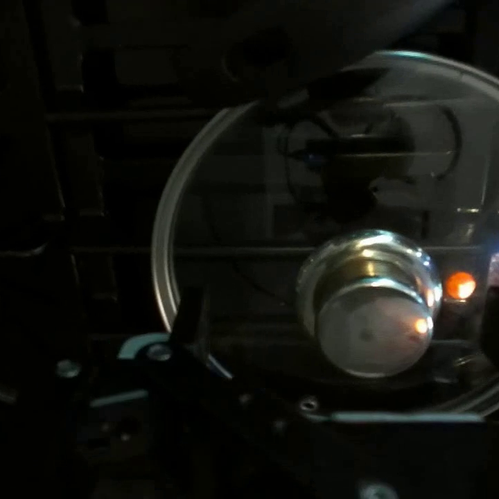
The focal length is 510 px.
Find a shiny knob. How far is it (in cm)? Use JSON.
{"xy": [368, 285], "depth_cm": 18.3}
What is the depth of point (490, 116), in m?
0.23
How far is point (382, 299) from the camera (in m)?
0.18
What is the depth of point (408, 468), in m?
0.08
